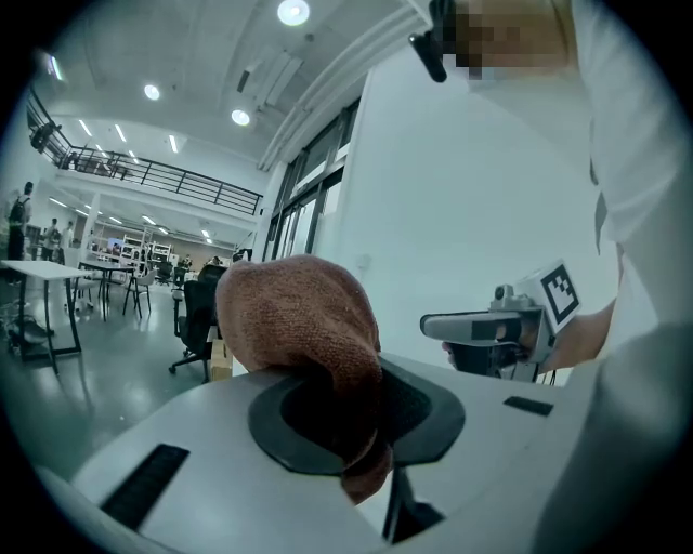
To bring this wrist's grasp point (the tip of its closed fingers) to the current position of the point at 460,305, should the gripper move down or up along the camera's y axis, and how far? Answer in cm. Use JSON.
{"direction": "down", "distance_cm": 7.0}

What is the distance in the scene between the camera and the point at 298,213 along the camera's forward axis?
2924 millimetres

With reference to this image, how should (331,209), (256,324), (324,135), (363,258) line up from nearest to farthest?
(256,324) → (363,258) → (331,209) → (324,135)

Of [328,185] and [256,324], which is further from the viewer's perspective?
[328,185]

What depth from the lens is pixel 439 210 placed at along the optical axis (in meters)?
0.71

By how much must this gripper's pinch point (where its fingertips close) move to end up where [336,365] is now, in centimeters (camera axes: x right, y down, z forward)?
(-1.4, -1.1, -3.9)

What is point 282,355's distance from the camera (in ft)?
0.25

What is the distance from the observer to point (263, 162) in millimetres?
4129

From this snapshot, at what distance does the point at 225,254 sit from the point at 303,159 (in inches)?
152.24

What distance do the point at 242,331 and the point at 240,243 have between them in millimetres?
6276

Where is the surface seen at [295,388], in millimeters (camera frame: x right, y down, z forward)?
(-24, 51, 63)

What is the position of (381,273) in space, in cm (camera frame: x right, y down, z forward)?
(18.6, -1.1, 91.0)

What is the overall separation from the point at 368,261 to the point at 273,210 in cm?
425.2

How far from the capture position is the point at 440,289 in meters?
0.65

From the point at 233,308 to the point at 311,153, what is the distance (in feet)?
15.43

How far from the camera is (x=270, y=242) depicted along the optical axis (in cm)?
401.0

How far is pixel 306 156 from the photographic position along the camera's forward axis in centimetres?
367.2

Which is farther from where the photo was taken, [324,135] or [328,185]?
[324,135]

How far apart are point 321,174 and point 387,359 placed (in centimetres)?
282.6

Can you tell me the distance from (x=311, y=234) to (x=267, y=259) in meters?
2.14

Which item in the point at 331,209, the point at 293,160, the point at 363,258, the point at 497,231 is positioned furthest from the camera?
the point at 293,160

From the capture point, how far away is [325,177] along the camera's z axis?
2.20m

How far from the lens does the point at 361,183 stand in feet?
3.93

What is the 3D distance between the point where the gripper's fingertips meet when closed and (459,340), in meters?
0.10

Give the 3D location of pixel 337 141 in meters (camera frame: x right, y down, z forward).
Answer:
(-0.203, -2.400, 2.436)

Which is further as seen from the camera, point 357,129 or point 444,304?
point 357,129

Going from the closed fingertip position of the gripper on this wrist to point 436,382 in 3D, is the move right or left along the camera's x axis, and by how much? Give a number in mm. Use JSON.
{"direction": "right", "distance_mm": 33}
